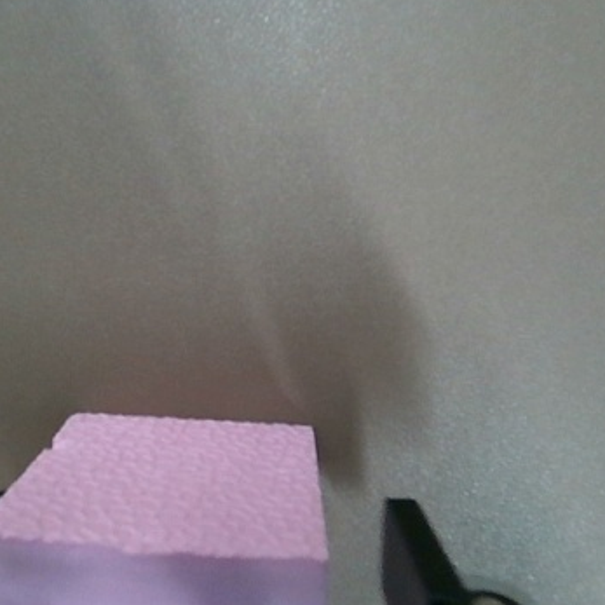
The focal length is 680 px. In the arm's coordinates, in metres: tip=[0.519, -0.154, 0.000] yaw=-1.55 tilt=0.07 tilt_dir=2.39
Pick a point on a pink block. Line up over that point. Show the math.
Pink block: pixel (150, 560)
Spot straight below the gripper: (196, 536)
Error right in the image ≈ -0.001 m
Error up in the image ≈ 0.024 m, ignoring height (the point only appears below the landing spot because of the viewpoint)
Image right, in the arm's axes = (cos(yaw), sin(yaw)) = (cos(-1.55), sin(-1.55)) = (0.021, -1.000)
Image up, in the arm's axes = (-sin(yaw), cos(yaw)) = (1.000, 0.021)
Move = error right * image right + error up * image up = -0.001 * (0.021, -1.000) + 0.024 * (1.000, 0.021) = (0.024, 0.002) m
Target = tip + move = (0.519, -0.154) + (0.024, 0.002) = (0.543, -0.152) m
Distance to move = sqrt(0.024^2 + 0.002^2) = 0.024 m
Lined up to begin with (within 0.02 m)? 0.024 >= 0.02, so no
